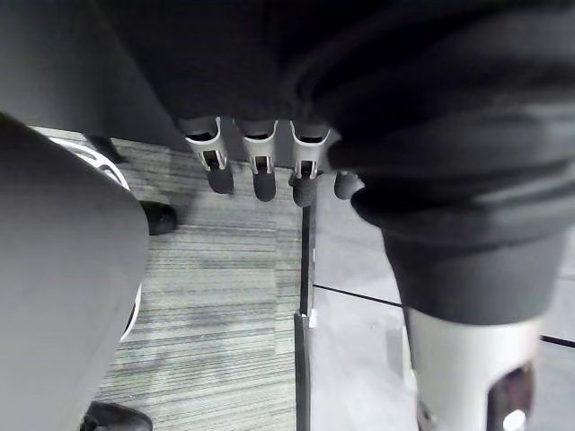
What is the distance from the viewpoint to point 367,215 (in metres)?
0.066

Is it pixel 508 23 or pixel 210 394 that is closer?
pixel 508 23

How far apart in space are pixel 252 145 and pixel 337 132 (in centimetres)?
8.4

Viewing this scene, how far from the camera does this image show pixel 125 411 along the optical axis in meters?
0.516

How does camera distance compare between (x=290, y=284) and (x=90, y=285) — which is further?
(x=290, y=284)

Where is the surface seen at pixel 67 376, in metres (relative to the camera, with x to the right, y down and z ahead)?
(-0.099, 0.066, 0.117)

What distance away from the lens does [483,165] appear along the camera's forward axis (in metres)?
0.046

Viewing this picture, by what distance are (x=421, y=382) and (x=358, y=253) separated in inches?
17.81

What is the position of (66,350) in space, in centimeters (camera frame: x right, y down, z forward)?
(-9.8, 5.4, 11.6)

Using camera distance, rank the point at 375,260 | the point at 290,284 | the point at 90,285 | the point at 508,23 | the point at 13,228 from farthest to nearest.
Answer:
the point at 290,284, the point at 375,260, the point at 90,285, the point at 13,228, the point at 508,23

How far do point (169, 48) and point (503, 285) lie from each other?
90 mm

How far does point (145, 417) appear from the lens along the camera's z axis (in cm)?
53.4

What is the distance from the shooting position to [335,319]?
0.582m

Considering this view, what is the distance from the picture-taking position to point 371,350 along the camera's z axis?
469 mm

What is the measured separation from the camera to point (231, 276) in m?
0.624

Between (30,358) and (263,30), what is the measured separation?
5.28 inches

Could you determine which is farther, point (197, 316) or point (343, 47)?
point (197, 316)

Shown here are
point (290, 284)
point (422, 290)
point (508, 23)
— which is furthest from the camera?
point (290, 284)

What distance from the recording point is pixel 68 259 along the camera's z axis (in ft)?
0.376

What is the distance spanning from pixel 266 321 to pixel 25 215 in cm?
60.8

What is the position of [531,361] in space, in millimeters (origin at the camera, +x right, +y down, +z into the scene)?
(54, 31, 61)

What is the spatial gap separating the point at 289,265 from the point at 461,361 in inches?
24.92

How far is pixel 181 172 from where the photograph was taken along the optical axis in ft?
1.930
